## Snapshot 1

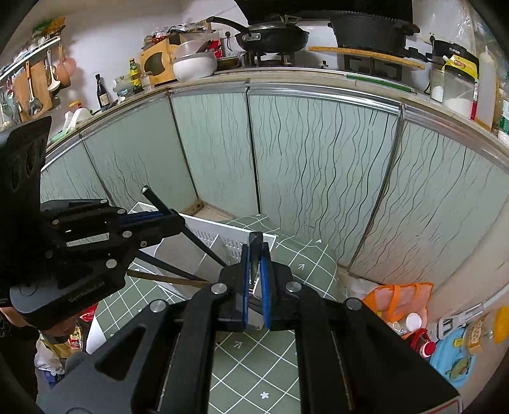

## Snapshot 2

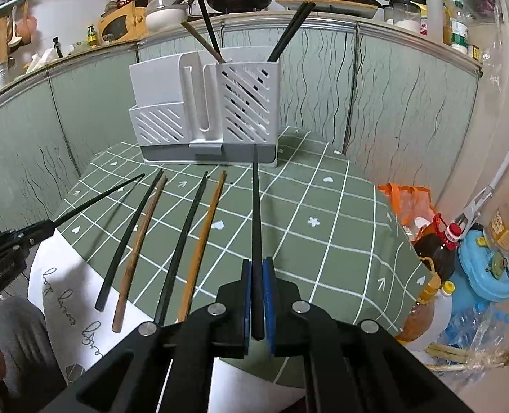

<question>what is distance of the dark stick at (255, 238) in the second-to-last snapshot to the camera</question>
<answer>Around 11.7cm</answer>
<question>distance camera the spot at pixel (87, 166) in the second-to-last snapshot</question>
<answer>Around 55.8cm</answer>
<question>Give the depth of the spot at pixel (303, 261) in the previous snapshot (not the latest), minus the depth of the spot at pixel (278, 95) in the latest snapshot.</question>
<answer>12.4cm</answer>
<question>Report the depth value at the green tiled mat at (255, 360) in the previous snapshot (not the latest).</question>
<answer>Around 25.2cm</answer>
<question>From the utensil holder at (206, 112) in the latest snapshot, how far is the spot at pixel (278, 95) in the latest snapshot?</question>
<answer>Around 10.5cm</answer>
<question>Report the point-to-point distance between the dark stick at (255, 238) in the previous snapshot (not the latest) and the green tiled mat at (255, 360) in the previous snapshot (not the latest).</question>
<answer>Around 27.7cm</answer>
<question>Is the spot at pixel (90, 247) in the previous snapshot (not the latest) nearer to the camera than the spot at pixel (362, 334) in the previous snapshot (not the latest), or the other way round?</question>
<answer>The spot at pixel (362, 334) in the previous snapshot (not the latest)</answer>
